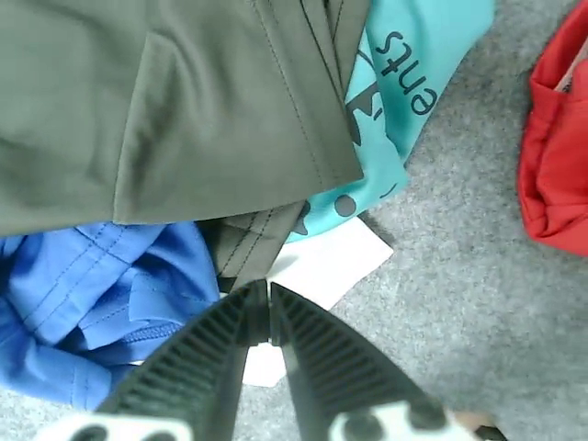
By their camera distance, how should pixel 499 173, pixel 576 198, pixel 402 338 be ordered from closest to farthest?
pixel 576 198 < pixel 499 173 < pixel 402 338

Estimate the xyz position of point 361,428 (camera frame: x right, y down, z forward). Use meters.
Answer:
(0.012, 0.036, 0.073)

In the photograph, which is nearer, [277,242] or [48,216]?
[48,216]

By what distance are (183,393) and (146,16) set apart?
0.501ft

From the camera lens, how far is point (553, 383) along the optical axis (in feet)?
0.806

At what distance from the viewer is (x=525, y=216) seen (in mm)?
218

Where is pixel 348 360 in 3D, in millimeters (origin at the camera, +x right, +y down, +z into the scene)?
(13, 31, 94)

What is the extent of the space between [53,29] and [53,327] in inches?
4.94

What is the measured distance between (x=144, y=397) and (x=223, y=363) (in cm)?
1.8

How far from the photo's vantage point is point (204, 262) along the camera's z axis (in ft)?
0.579

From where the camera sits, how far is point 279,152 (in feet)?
0.573

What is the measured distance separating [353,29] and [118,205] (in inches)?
4.70

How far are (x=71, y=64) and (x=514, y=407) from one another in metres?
0.296

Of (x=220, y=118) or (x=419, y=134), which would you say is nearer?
(x=220, y=118)

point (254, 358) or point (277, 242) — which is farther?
point (254, 358)

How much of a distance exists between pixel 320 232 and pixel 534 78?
0.431ft

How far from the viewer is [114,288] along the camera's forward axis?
0.185 metres

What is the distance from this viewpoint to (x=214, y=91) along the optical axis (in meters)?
0.172

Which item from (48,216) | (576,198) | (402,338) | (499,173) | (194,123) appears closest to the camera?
(48,216)

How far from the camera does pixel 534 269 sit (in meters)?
0.231

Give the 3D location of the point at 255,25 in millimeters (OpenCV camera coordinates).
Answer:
(-15, -79, 168)

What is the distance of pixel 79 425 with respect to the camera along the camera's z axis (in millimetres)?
73

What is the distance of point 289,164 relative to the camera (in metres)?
0.175
